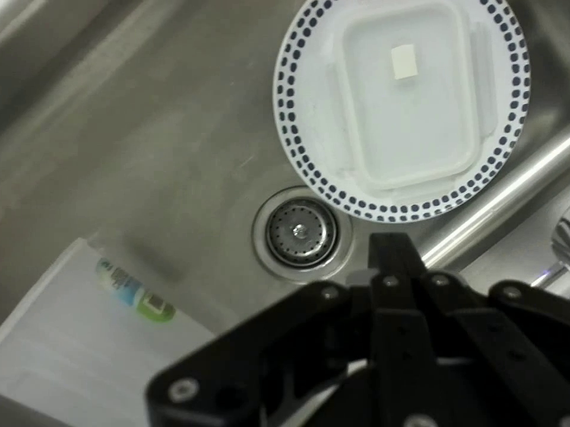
I want to know how far point (28, 191) is from the camera. (in millimetres) Use a full sentence.
The picture puts point (28, 191) at a depth of 454 millimeters.
Estimate the distance from the camera to point (366, 194). (in millimetres) Use a full sentence.
In camera coordinates, point (366, 194) has a depth of 471 millimeters.
Between point (469, 27) and point (231, 276), which is further from where the shot was taken? Use a full sentence.
Comparing point (469, 27) and point (231, 276), the more distant object is point (231, 276).
